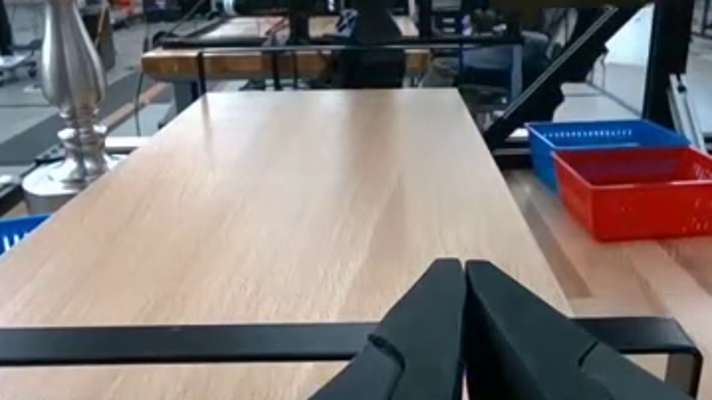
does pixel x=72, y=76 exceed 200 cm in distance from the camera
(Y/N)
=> N
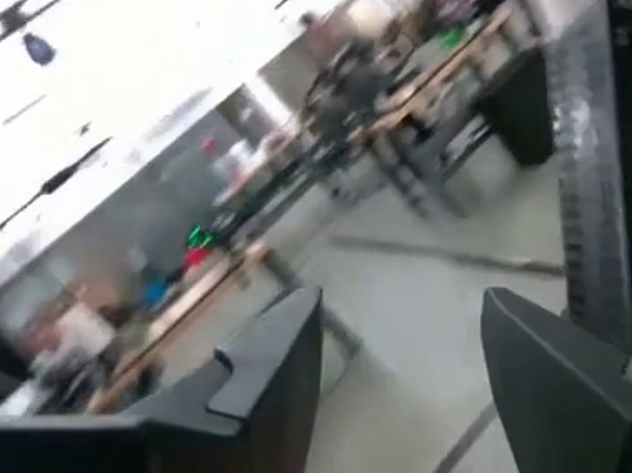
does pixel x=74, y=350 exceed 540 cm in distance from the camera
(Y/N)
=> N
